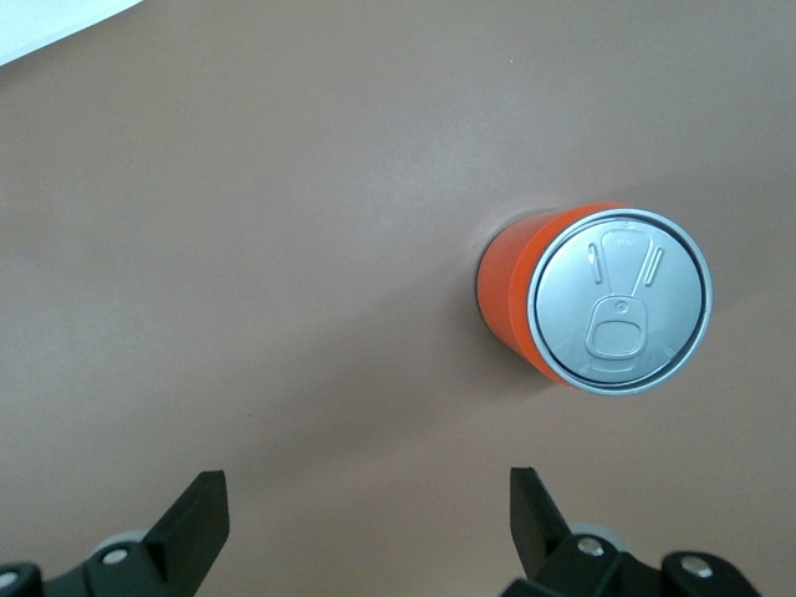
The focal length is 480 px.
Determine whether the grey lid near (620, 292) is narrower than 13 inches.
yes
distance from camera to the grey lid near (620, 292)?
420 millimeters
